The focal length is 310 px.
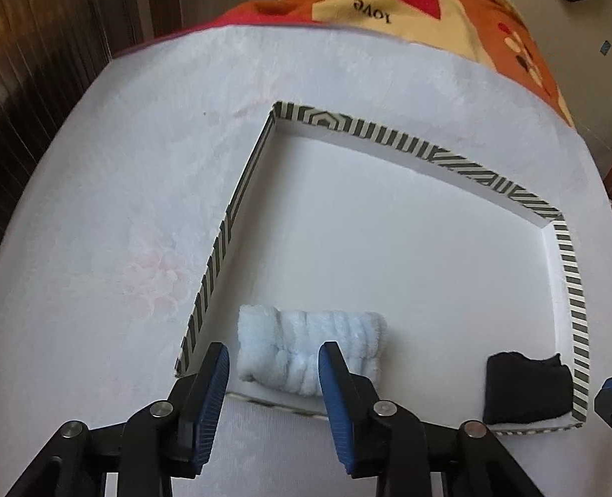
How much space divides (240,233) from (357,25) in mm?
304

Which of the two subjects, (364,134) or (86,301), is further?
(364,134)

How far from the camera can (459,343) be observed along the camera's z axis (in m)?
0.204

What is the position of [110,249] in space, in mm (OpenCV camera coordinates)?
(-142, -1, 192)

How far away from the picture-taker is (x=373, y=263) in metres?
0.221

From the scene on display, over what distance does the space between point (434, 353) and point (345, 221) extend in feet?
0.390

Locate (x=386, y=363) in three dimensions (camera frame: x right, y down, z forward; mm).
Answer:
(54, 75, 189)

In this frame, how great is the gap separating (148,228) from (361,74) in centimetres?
26.1

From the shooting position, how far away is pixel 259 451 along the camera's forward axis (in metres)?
0.150

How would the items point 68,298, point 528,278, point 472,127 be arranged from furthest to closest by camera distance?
1. point 472,127
2. point 528,278
3. point 68,298

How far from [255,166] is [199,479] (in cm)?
21.6

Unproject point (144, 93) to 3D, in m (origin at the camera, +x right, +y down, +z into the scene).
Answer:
(-0.166, -0.171, 0.265)

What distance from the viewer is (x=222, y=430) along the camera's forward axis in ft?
0.502

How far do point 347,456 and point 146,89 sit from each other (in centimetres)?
35.3

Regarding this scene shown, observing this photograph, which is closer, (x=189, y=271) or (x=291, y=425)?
(x=291, y=425)

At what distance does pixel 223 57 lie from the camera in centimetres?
27.5

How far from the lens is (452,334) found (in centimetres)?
20.6

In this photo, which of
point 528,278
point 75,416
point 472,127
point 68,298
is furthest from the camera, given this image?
point 472,127

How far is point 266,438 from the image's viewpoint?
15.5 cm

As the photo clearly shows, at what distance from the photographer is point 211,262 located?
6.46 inches

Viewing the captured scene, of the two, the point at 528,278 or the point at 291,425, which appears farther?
the point at 528,278

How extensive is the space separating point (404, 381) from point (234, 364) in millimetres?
112

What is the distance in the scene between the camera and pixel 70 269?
0.584 ft
